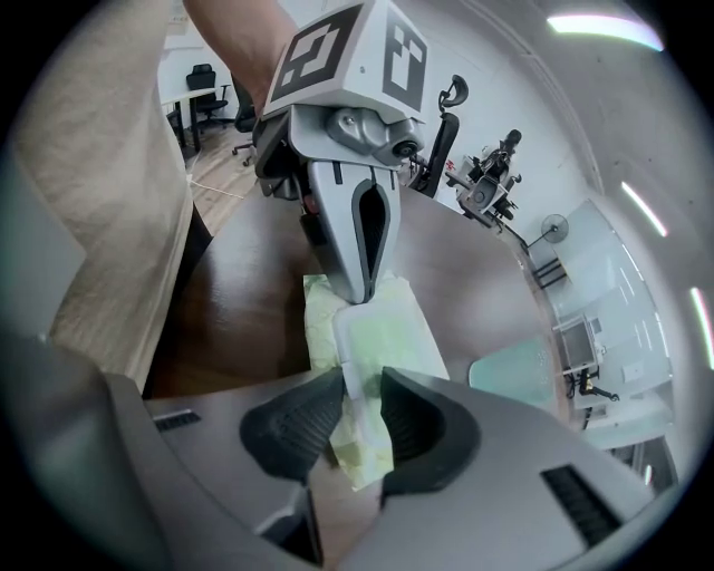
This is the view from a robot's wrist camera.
I'd like the distance from the camera to the surface at <320, 166>. 7.9 centimetres
depth of the surface at <455, 290> 27.1 centimetres
Guess how far the surface at <501, 222> is from the lens. 339.9 centimetres
